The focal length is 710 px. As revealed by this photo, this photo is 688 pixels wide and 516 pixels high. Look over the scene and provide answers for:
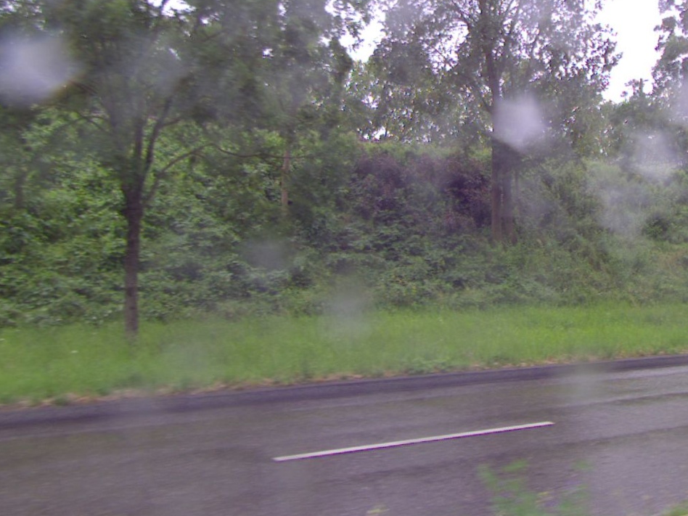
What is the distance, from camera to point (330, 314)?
51.2 feet

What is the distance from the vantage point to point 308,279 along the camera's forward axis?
18.5 meters

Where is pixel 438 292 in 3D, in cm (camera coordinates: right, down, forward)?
(245, 84, 1822)

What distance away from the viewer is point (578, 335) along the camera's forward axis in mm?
12609

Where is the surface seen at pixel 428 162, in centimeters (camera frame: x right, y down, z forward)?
(306, -332, 2545)

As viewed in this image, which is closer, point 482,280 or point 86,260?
point 86,260

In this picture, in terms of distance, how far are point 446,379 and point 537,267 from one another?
11629 millimetres

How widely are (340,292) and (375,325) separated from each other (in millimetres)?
3919

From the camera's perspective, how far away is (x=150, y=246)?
1852 cm

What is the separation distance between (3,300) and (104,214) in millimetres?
4379

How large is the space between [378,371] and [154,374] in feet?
9.73

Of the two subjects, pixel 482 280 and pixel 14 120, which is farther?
pixel 482 280

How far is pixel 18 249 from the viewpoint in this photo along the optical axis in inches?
661

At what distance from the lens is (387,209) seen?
74.2 feet

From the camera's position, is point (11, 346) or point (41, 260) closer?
point (11, 346)

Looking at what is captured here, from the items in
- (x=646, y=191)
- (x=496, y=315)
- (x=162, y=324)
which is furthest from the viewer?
(x=646, y=191)

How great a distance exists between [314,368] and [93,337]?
4217 mm

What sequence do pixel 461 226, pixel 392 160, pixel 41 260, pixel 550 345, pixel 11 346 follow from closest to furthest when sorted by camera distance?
pixel 11 346
pixel 550 345
pixel 41 260
pixel 461 226
pixel 392 160

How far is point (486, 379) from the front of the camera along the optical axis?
10.7 m

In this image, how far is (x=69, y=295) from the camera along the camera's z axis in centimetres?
1528

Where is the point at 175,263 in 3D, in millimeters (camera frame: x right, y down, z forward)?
(-4039, 117, 18038)

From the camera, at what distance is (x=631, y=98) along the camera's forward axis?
52.8ft

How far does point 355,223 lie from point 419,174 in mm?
4294
